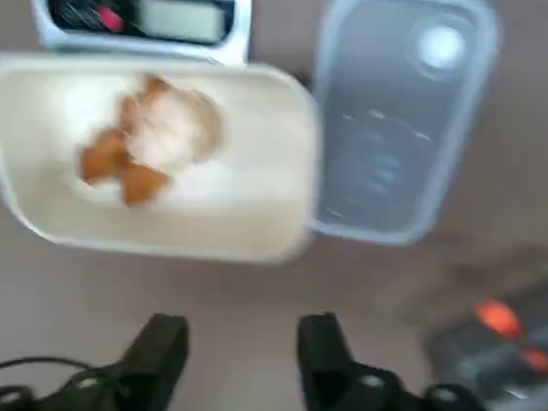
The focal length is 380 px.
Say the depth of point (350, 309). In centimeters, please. 37
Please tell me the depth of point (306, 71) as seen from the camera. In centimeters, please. 27
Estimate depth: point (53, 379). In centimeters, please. 48
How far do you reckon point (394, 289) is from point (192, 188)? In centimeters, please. 21
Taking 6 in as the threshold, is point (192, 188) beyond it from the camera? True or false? true
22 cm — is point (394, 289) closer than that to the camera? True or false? false
